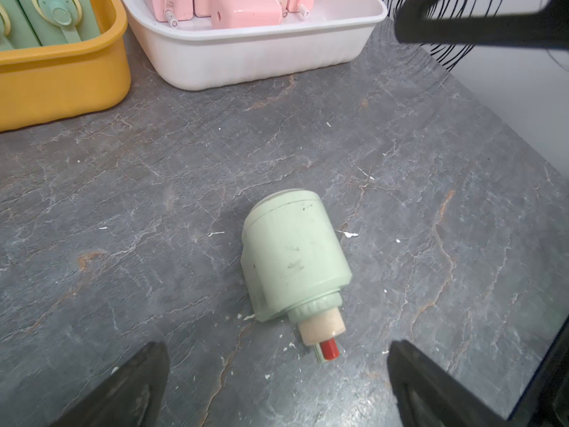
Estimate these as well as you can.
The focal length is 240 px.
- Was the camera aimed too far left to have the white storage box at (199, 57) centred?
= no
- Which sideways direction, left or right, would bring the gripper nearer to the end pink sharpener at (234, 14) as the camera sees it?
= left
